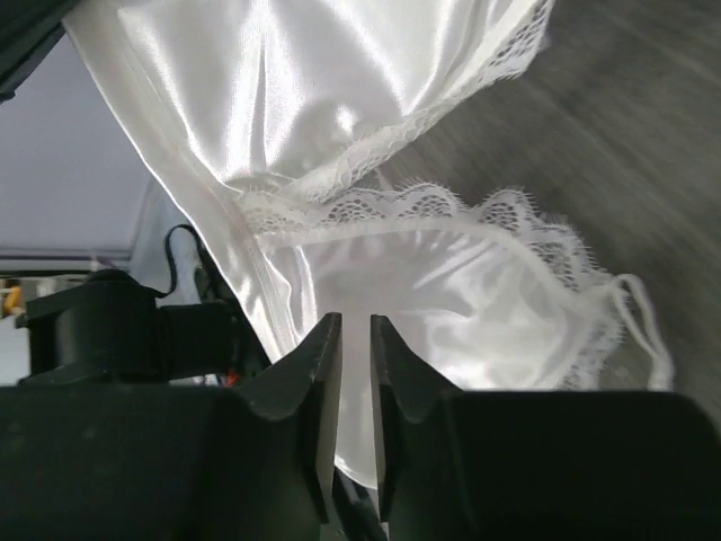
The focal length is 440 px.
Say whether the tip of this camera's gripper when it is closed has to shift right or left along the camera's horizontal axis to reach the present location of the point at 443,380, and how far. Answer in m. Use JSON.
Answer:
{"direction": "right", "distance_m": 0.019}

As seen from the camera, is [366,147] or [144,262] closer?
[366,147]

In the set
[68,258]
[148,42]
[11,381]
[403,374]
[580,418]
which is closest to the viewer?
[580,418]

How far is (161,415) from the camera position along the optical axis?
0.034 metres

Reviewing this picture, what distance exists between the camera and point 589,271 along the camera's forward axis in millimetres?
174

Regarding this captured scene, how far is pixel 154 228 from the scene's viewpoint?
0.585 metres

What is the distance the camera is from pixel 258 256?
0.524 feet

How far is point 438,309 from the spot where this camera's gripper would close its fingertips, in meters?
0.071

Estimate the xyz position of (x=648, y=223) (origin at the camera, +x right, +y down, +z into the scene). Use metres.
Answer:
(0.104, -0.017, 0.159)

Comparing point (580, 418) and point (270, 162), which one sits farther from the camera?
point (270, 162)

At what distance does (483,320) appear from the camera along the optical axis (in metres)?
0.201

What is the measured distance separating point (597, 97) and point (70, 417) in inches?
7.75

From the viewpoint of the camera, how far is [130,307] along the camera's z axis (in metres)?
0.313

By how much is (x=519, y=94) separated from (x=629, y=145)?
0.055 m

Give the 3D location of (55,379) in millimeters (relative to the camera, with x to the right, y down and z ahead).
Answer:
(-197, 70, 280)

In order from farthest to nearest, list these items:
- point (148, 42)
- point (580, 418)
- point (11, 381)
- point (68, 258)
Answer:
point (68, 258) → point (11, 381) → point (148, 42) → point (580, 418)

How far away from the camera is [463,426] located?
0.033m

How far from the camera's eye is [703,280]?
0.147 m

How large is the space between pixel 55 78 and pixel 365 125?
46.3 cm

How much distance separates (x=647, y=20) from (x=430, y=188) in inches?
4.39

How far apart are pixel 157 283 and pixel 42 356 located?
30.2 centimetres

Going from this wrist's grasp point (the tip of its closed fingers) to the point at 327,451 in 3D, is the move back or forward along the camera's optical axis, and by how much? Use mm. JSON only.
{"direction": "back", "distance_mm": 52}

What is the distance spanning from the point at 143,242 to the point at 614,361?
619 mm

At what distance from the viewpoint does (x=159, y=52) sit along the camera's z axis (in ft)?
0.471

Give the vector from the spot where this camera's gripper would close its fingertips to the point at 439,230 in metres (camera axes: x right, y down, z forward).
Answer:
(0.039, -0.036, 0.055)

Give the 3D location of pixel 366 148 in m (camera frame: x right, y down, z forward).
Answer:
(0.002, -0.040, 0.146)
